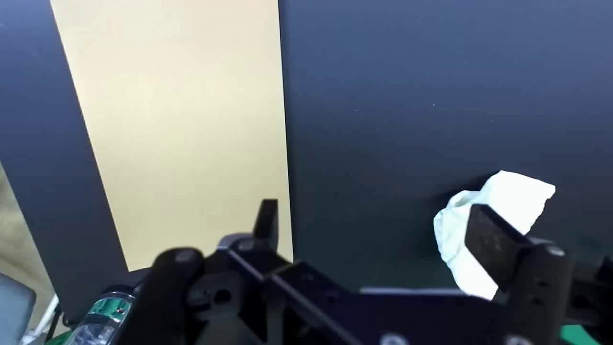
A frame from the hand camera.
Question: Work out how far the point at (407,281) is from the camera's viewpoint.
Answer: 688 mm

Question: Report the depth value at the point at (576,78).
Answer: 530 mm

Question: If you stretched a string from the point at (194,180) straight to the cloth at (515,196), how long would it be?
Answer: 524 mm

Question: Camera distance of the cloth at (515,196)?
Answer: 563 mm

